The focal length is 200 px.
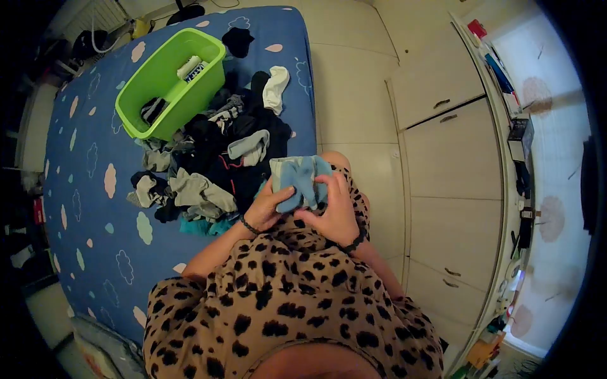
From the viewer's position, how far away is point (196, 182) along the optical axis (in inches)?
18.27

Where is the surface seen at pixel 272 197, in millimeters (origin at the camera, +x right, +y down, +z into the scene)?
(-52, 24, 364)

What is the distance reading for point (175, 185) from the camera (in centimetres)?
44.2

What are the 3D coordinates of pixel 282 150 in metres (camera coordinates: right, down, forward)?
(-0.053, -0.103, 0.581)

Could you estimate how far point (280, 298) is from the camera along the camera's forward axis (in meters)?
0.228

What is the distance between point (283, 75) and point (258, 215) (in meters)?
0.440

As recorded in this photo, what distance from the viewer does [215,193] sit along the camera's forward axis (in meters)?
0.456

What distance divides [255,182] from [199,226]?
220 millimetres

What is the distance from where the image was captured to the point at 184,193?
466mm

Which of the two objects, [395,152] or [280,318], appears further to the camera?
[395,152]

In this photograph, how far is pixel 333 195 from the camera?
1.174 feet

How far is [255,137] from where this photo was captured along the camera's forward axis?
0.513 metres

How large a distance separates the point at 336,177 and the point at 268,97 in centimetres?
34.5

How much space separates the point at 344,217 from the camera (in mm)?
357

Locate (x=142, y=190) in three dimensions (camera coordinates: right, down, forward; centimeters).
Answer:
(-51.7, 1.8, 48.3)

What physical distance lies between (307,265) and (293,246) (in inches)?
2.88

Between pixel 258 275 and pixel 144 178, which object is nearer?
pixel 258 275

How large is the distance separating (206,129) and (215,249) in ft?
1.127

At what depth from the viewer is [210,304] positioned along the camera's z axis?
20.5cm

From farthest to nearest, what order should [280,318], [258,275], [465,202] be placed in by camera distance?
[465,202] > [258,275] > [280,318]

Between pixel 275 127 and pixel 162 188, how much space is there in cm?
40.7

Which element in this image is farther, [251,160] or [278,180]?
[251,160]

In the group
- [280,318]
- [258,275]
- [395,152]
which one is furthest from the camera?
[395,152]
